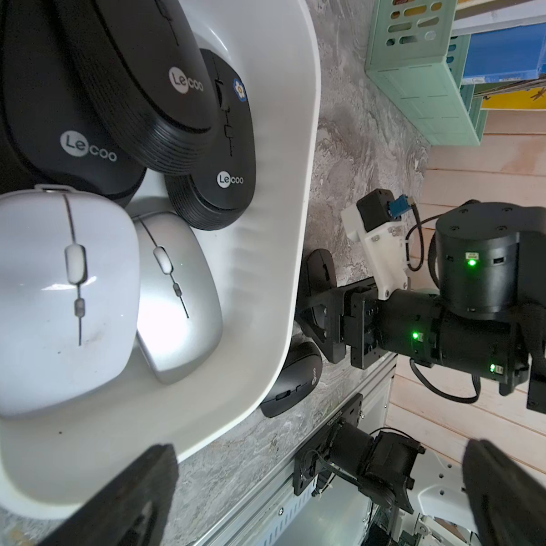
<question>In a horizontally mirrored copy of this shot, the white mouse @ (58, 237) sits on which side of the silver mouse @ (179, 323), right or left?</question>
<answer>right</answer>
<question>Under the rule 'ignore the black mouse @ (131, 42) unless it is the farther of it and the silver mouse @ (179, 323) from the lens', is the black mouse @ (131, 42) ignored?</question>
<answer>yes</answer>
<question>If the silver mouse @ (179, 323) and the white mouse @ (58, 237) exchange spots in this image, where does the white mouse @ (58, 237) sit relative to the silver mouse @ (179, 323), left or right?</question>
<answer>right</answer>
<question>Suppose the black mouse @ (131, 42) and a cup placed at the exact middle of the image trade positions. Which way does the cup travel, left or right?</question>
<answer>left</answer>
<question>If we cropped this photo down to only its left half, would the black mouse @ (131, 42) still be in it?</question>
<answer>yes</answer>
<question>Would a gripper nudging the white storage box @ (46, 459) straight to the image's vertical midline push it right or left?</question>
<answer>right</answer>
